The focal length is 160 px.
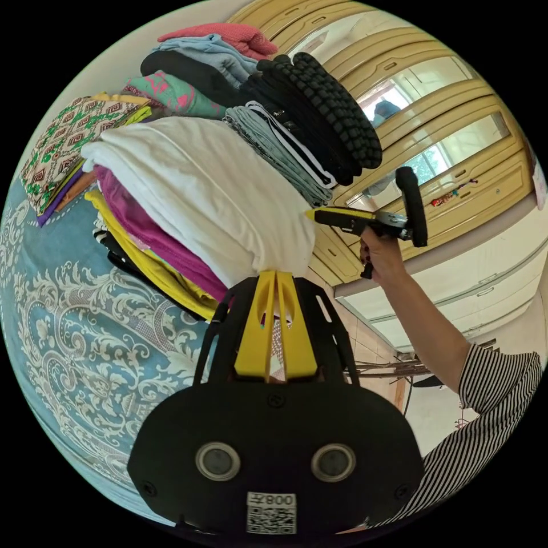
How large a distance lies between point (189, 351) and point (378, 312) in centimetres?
236.6

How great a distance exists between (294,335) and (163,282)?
279mm

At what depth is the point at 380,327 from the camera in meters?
2.333

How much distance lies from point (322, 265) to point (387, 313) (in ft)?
4.305

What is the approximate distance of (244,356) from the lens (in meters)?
0.067

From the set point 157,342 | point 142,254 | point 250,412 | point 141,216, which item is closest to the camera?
point 250,412

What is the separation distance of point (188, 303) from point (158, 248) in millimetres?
109

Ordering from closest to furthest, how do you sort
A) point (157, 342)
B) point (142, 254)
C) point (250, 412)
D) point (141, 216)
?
1. point (250, 412)
2. point (141, 216)
3. point (142, 254)
4. point (157, 342)

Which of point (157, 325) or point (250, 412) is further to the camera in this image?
point (157, 325)

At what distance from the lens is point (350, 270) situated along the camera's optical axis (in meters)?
1.587

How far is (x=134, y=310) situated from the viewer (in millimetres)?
268

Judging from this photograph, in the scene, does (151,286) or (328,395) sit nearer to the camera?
(328,395)

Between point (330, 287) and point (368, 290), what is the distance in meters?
0.462

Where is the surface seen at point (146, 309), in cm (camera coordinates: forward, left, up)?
(28.5, 28.7, -6.8)

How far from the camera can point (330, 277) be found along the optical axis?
175.3cm

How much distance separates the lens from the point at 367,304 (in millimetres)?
1869

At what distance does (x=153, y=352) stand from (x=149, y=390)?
9.0 centimetres

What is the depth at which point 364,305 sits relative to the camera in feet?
6.206

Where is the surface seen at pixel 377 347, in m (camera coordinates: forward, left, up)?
(2.530, -1.952, -1.310)

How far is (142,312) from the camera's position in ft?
0.915

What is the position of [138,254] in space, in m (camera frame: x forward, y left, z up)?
(0.227, 0.247, 0.044)

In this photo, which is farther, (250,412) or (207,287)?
(207,287)

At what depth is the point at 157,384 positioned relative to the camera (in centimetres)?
24.3
